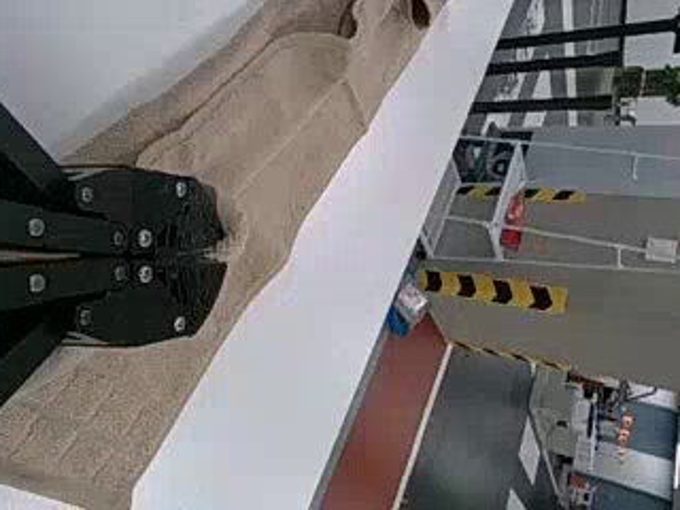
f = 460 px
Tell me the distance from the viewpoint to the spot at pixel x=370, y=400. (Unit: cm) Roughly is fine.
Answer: about 231 centimeters
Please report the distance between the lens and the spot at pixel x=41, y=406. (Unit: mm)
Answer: about 288 millimeters
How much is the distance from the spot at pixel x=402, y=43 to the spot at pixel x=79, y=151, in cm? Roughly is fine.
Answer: about 39 centimeters
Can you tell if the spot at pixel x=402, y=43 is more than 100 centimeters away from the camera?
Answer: no
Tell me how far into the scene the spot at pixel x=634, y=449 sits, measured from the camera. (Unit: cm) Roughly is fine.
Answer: about 1158 centimeters
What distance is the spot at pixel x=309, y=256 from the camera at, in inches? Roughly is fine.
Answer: about 19 inches
